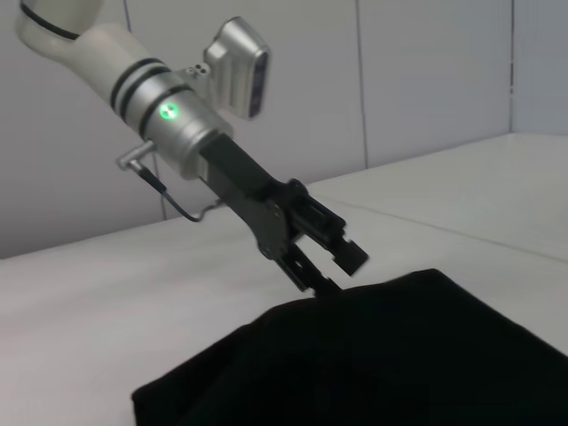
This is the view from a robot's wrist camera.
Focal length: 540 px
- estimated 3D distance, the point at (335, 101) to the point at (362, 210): 29.2 centimeters
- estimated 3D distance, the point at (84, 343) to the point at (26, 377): 5.5 centimeters
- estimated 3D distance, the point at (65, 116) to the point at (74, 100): 2.7 centimeters
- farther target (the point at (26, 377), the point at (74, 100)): the point at (74, 100)
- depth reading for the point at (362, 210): 76.4 centimeters
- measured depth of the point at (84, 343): 46.0 centimeters
